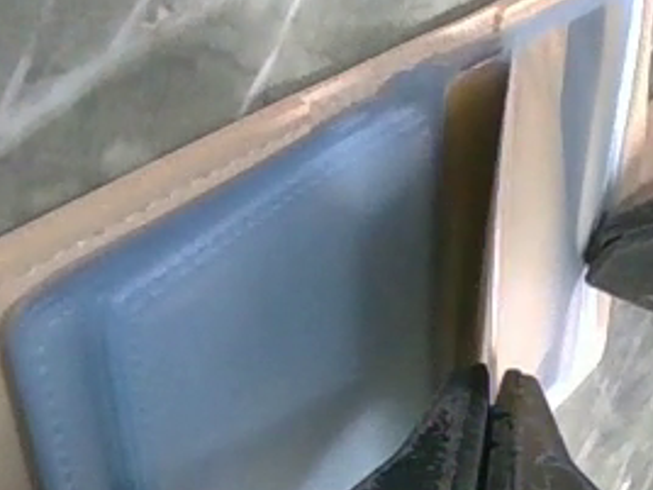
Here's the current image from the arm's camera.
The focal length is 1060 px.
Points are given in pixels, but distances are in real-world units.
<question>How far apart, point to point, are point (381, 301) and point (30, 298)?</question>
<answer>About 6 cm</answer>
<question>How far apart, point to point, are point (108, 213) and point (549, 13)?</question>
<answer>About 9 cm</answer>
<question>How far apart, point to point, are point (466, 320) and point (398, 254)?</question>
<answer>About 3 cm</answer>
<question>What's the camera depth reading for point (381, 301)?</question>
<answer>About 16 cm</answer>
